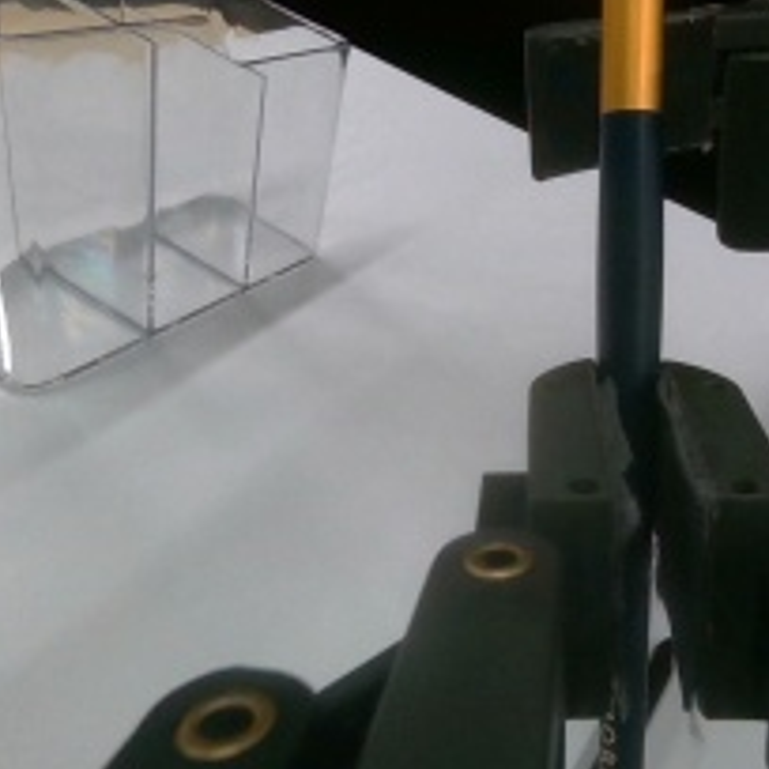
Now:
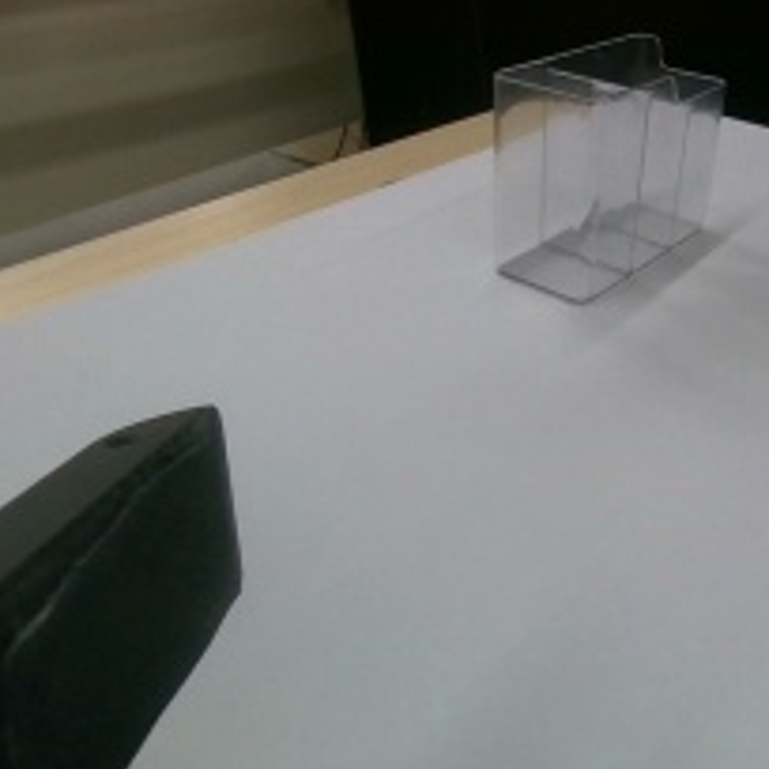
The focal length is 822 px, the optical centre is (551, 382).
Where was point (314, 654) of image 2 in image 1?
out of view
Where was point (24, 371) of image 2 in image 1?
out of view
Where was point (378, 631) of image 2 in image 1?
out of view
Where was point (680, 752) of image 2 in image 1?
out of view
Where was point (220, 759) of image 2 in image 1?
out of view
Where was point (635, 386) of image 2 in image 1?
[45, 589]
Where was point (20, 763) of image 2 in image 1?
on the gripper
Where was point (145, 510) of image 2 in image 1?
on the gripper
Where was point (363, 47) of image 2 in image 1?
out of view
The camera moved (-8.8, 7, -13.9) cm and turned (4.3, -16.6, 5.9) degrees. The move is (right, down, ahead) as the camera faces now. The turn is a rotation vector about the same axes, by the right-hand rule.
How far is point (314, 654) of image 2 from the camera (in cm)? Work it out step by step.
In image 1: out of view, so can't triangulate
Estimated depth ≈ 23.0 cm
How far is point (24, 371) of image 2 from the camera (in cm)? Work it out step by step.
In image 1: out of view, so can't triangulate
Estimated depth ≈ 33.5 cm
